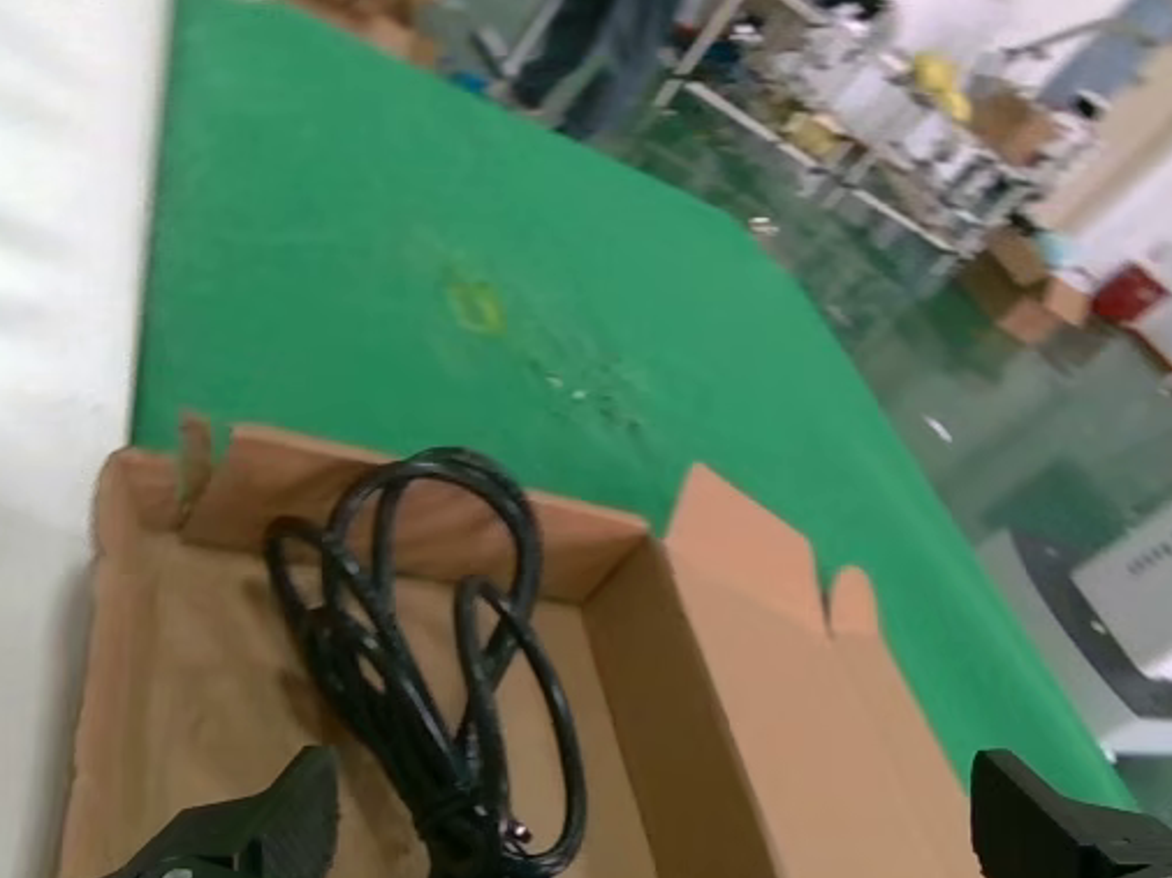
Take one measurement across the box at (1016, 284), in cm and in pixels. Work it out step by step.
True size ≈ 58.8 cm
Opposite edges: (985, 253), (1059, 327)
Apparent size = sqrt((1059 - 985)^2 + (327 - 253)^2) = 105 px
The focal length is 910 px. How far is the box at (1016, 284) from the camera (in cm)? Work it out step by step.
Depth = focal length * true size / apparent size = 910 * 58.8 / 105 = 509.6 cm
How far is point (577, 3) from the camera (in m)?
2.445
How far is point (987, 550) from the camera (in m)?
2.212
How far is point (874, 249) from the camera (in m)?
4.653
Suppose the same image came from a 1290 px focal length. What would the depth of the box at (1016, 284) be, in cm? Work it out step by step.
Depth = focal length * true size / apparent size = 1290 * 58.8 / 105 = 722.4 cm
